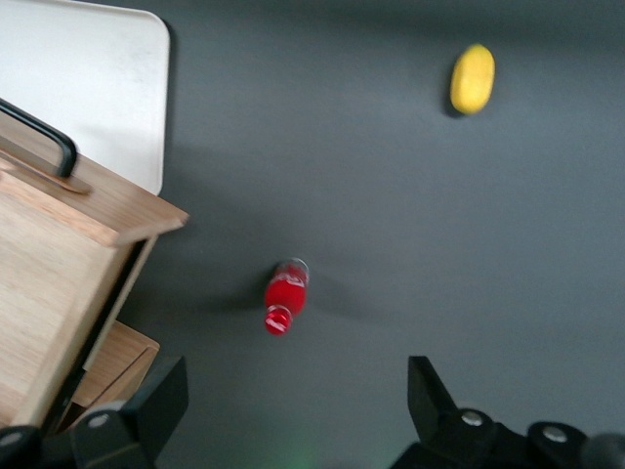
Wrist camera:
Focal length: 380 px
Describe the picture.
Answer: A robot's black gripper is over a gray surface with a small red bottle, a yellow oblong object, a wooden box-like piece with a black handle, and a white tray-like panel.
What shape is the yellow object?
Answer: It is a rounded oblong.
Which one is closer up, the point at x=49, y=283 or the point at x=584, y=84?
Answer: The point at x=49, y=283.
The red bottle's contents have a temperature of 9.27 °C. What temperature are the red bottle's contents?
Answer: 9.27 °C
